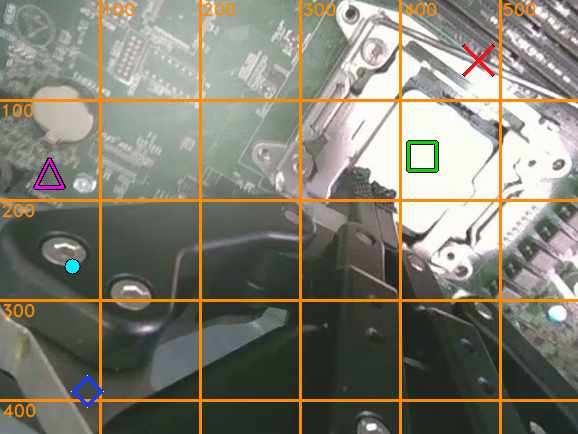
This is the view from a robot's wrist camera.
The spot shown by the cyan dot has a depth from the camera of 74 millimeters.
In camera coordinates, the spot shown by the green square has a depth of 165 millimeters.
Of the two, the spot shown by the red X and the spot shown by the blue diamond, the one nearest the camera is the spot shown by the blue diamond.
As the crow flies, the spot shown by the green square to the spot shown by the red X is 36 millimeters.
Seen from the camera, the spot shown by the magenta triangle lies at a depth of 186 millimeters.
